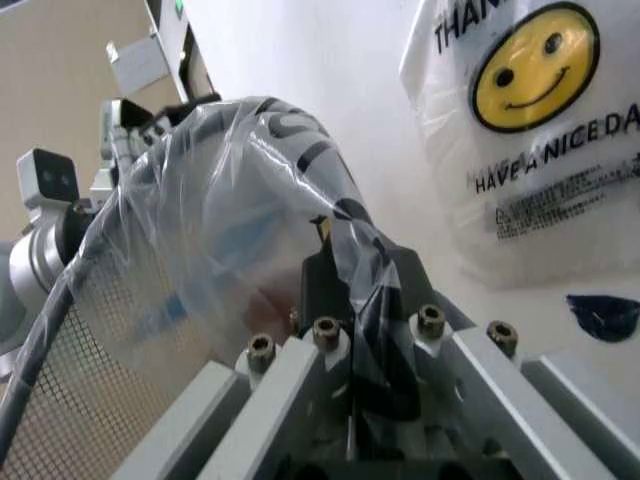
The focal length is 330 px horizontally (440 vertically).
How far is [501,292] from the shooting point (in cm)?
46.9

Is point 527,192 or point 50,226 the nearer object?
point 50,226

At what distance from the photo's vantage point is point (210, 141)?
0.536ft

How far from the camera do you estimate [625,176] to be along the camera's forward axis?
31.9 cm

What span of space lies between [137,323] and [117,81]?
89.33 inches

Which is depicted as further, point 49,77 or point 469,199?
point 49,77

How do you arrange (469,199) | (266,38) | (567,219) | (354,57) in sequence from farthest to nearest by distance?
(266,38) > (354,57) > (469,199) > (567,219)

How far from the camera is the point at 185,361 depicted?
0.20 m

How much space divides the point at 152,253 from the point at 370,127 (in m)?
0.45

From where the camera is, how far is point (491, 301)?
0.49m

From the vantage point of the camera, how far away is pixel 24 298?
0.31 m

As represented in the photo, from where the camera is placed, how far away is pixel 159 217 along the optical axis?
7.02 inches

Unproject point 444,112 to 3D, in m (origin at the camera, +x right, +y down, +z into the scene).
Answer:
(0.173, -0.132, 0.439)

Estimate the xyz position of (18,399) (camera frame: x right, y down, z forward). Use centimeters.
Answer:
(-15.9, 6.3, 17.0)

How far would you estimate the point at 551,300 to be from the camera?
1.374 feet

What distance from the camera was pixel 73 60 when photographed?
1.90 m

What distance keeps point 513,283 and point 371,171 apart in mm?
268

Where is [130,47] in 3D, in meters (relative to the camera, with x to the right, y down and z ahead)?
(-1.192, -0.930, 2.043)

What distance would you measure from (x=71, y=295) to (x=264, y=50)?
0.65 meters

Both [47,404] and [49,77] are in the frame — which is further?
[49,77]

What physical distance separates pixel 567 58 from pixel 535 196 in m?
0.12

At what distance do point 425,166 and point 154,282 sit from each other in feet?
1.38

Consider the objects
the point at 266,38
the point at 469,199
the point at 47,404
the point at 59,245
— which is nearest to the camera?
the point at 47,404
